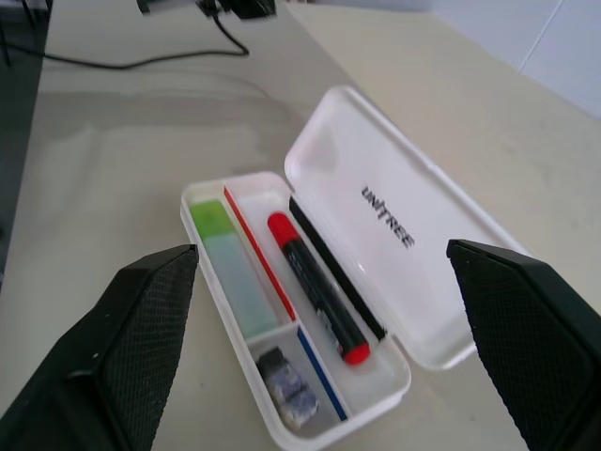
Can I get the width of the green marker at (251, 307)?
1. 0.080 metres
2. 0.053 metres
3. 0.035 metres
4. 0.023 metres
4
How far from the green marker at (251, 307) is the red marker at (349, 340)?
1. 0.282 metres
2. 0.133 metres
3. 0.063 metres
3
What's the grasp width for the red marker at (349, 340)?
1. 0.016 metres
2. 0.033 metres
1
